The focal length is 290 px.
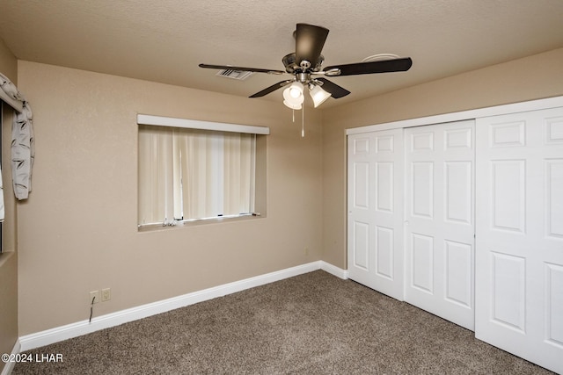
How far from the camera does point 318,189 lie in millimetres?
4211

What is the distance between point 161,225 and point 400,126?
2.85m

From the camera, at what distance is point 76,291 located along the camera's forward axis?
2.57 meters

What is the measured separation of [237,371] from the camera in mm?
2117

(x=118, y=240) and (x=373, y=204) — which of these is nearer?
(x=118, y=240)

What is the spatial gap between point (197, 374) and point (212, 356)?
200 mm

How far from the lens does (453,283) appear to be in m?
2.78

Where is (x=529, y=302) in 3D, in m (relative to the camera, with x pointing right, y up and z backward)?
(1.95, -0.91, -2.27)

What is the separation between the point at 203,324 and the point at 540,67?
3551 mm

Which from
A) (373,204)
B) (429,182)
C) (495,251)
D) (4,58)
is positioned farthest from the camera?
(373,204)

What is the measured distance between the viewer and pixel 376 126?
11.1ft

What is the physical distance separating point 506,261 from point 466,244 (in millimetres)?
336

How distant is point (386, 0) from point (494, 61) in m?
1.46

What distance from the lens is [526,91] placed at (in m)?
2.25

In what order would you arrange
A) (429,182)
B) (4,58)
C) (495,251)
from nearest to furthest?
(4,58), (495,251), (429,182)

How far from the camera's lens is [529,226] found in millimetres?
2268

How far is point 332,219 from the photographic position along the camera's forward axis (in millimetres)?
4094

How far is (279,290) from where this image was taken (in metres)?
3.52

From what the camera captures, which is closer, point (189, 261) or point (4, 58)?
point (4, 58)

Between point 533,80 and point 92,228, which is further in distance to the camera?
point 92,228

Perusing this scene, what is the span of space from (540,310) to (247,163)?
3.20m

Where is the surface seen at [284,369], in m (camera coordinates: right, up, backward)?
(0.02, -1.35, -2.14)

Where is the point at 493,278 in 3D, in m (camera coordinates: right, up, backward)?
(1.81, -0.78, -2.46)
